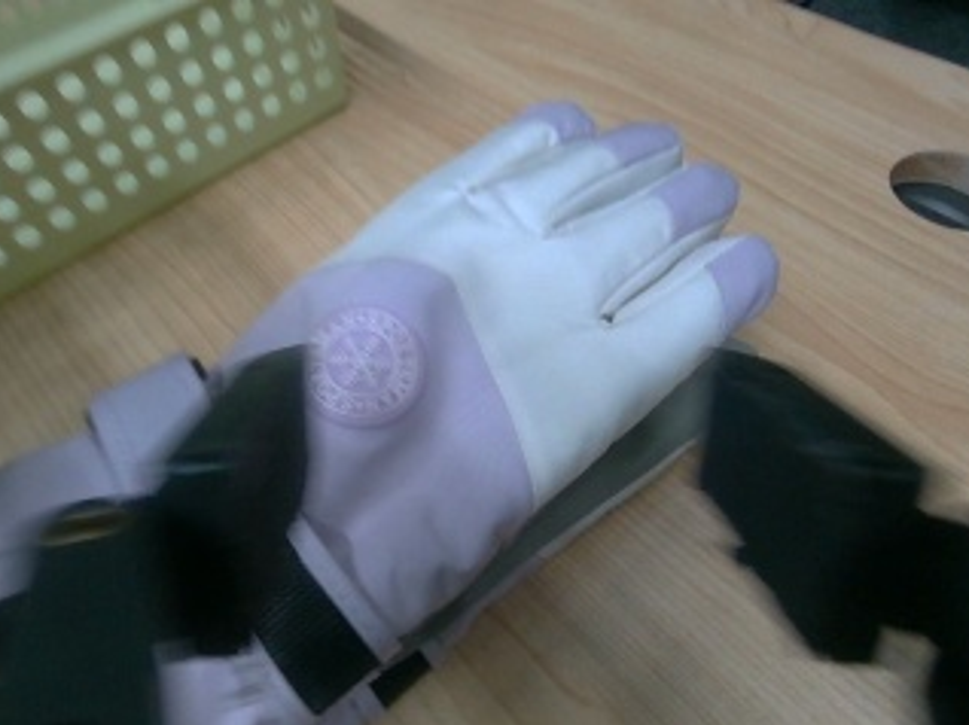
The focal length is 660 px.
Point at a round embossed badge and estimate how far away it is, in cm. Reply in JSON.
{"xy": [367, 354], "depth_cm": 15.5}
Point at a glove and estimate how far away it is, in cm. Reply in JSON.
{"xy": [525, 303], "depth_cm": 16.8}
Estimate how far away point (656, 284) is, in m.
0.175
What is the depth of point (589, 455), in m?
0.157
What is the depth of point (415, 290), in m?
0.165
